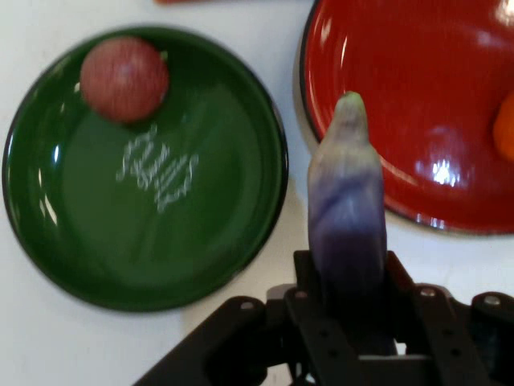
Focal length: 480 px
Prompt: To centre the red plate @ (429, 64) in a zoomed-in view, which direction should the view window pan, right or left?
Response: right

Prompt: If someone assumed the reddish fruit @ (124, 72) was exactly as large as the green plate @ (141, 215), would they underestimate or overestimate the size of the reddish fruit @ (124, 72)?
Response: overestimate

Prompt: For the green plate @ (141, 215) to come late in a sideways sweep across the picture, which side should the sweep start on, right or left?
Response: right

